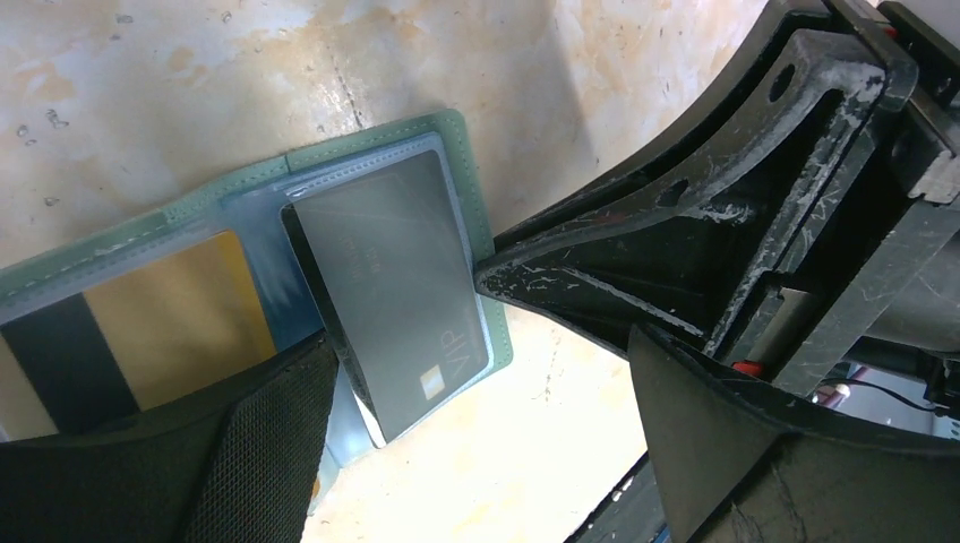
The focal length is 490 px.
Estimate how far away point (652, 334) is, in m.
0.133
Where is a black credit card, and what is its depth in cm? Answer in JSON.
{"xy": [378, 242], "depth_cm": 14.8}
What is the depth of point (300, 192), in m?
0.132
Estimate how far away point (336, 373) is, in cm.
14.1
